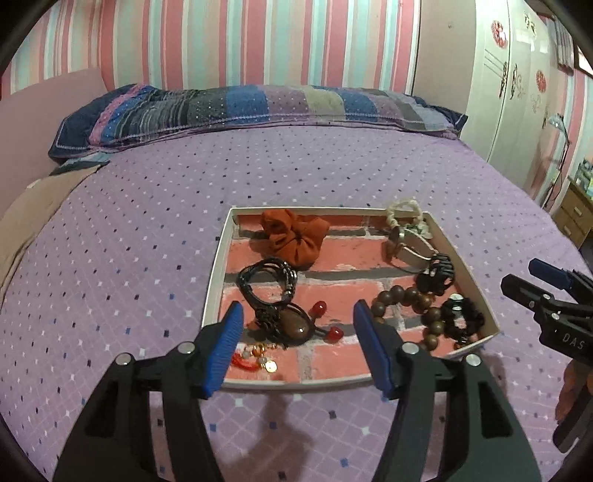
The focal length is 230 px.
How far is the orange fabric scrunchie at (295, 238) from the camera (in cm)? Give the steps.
Real size ≈ 7.5 cm
Edges: (264, 231), (320, 245)
Size in pixels = √((320 − 264)² + (245 − 231)²) = 58 px
Distance from the camera = focal length × real size ÷ size in pixels = 230 × 7.5 ÷ 58 = 29.7 cm
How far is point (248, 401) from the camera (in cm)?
16.6
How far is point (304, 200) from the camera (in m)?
0.402
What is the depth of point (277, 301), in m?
0.250
